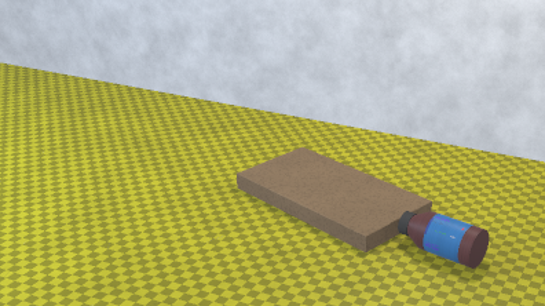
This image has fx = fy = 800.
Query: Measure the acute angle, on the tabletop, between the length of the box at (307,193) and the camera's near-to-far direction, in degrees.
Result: 40
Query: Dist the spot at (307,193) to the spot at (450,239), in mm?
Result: 225
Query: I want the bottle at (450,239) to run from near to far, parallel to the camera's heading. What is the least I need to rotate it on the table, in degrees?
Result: 47
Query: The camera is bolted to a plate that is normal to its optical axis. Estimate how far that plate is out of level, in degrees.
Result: 66
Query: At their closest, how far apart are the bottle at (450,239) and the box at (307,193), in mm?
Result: 9
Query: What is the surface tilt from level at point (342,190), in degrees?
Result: 0
